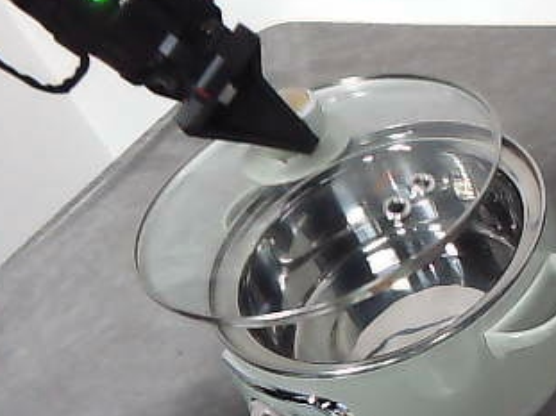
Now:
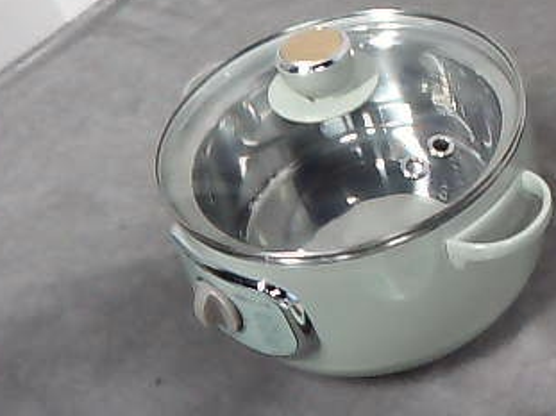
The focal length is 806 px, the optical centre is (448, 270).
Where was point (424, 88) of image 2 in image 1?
[446, 184]
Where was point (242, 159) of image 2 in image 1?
[281, 278]
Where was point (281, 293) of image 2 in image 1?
[332, 405]
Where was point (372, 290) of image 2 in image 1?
[420, 390]
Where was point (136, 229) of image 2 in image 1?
[192, 353]
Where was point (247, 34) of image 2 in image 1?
hidden
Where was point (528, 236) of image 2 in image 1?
out of view
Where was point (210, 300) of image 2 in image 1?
out of view
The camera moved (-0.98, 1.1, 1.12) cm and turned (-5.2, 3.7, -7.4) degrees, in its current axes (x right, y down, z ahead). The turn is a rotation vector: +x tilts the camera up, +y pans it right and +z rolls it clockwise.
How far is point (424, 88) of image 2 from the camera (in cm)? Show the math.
In image 1: (446, 184)
Lens distortion: small
Without the rotation = (446, 184) rotated by (5.2, -3.7, 7.4) degrees = (410, 106)
Parallax in y = 106 - 88 = 18 px
Pixels from centre = 106 - 270 = -164 px
Depth = (focal length * move down - pixels from centre * move ahead) / parallax = (806 * 1.1 - (-164) * 1.12) / 18 = (886.6 - (-183.68)) / 18 = 1070.28 / 18 = 59.5 cm
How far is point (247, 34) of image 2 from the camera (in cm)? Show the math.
In image 1: hidden, so can't triangulate
Depth: about 86.1 cm
